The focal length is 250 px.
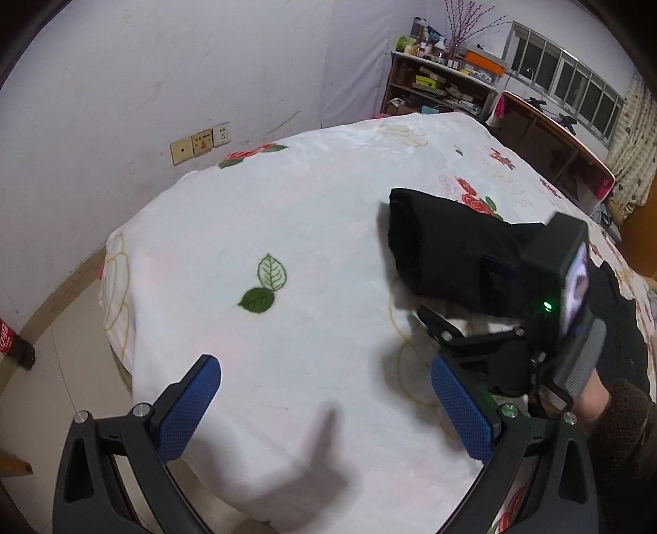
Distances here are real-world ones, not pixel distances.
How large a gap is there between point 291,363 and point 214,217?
0.497 ft

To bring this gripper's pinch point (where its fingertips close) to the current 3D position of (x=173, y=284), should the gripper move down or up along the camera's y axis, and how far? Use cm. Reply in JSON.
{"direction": "up", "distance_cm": 3.3}

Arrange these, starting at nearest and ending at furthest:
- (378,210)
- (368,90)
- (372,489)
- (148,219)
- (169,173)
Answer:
(372,489) < (148,219) < (378,210) < (169,173) < (368,90)

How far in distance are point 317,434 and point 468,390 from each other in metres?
0.119

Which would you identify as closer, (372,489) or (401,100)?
(372,489)

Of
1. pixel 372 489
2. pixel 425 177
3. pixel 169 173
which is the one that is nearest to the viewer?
pixel 372 489

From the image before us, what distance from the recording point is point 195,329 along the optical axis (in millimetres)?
164

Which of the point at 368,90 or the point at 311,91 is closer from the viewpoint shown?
the point at 311,91

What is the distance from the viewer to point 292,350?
18.0 cm

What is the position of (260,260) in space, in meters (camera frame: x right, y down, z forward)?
(-0.054, -0.019, 0.208)

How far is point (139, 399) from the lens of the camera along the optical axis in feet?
0.408

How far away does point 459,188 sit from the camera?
1.294 feet

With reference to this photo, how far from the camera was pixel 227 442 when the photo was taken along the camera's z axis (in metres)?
0.134

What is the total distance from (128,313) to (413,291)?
243 millimetres

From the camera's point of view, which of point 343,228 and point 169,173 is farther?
point 169,173

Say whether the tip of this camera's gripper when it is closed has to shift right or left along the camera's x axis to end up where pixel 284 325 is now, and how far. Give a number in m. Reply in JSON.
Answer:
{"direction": "left", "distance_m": 0.030}

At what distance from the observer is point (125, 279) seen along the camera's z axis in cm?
16.7

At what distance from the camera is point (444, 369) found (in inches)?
3.71

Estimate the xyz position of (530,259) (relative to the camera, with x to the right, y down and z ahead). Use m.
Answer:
(0.130, -0.014, 0.121)

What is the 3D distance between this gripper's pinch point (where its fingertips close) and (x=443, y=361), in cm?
6.1

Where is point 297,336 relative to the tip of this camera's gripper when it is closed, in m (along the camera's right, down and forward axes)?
(-0.021, 0.006, 0.056)

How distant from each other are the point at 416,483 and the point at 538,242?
8.18 inches

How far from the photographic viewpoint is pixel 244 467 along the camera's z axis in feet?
0.419

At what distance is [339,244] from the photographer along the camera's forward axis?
0.241 meters

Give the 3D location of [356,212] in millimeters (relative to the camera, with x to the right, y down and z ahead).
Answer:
(35, -76, 269)

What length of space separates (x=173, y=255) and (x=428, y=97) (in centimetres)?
186.5

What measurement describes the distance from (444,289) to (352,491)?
19.2cm
